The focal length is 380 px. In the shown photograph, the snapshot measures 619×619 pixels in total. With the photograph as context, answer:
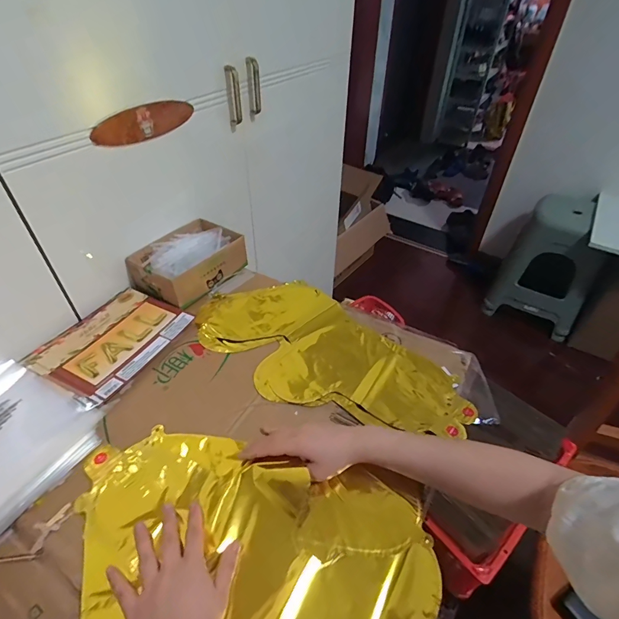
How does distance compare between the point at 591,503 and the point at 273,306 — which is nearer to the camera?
the point at 591,503

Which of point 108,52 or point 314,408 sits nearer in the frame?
point 314,408

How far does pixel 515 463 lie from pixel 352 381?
236mm

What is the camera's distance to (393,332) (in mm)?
654

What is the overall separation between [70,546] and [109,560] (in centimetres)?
5.2

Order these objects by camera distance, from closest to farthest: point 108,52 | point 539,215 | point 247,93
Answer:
point 108,52
point 247,93
point 539,215

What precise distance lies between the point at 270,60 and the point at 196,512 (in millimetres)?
1175

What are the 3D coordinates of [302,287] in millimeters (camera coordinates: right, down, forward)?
(-13, -42, 732)

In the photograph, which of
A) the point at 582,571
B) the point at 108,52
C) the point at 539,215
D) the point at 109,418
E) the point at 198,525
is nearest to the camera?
the point at 582,571

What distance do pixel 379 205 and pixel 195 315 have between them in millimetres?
1634

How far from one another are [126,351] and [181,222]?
0.478m

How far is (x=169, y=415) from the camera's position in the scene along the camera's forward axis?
0.526 meters

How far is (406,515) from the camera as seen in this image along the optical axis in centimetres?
43.7

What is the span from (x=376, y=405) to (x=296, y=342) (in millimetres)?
170

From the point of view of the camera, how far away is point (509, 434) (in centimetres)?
77.4

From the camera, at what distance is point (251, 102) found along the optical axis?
0.806 meters

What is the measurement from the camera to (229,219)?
3.196 feet

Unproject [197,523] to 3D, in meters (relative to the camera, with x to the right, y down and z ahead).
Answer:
(-0.125, 0.238, 0.418)

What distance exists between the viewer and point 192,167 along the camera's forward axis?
0.898 m

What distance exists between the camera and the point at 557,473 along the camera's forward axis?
38.5 centimetres

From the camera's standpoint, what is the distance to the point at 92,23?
565 mm

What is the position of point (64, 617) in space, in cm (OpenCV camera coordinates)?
(-23.4, 29.4, 35.8)

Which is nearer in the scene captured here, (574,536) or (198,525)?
(574,536)
